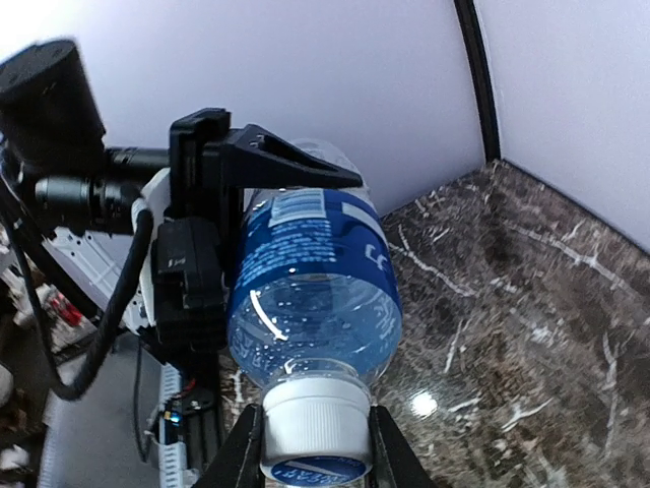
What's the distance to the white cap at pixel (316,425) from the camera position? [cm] Approximately 7.7 cm.
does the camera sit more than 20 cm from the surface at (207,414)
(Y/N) Y.
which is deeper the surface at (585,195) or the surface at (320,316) The surface at (585,195).
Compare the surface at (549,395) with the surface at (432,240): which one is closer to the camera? The surface at (549,395).
